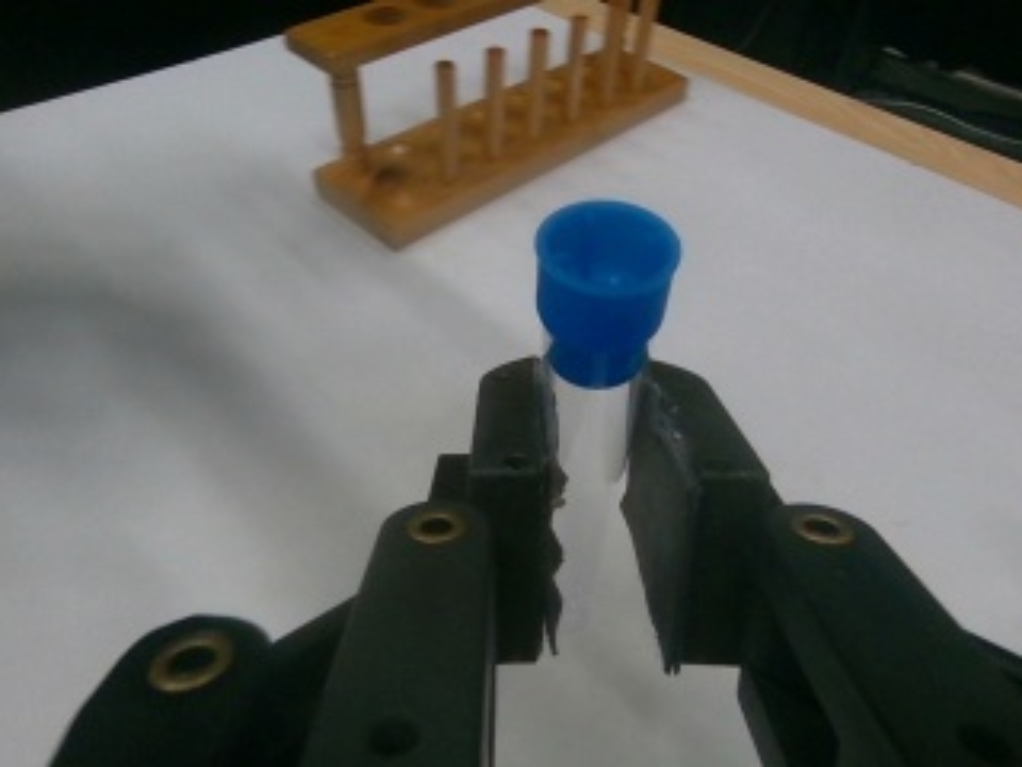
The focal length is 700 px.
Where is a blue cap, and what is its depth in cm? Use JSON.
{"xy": [605, 311], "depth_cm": 6.9}
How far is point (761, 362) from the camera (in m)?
0.295
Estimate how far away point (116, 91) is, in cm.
43.3
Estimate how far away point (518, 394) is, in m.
0.092
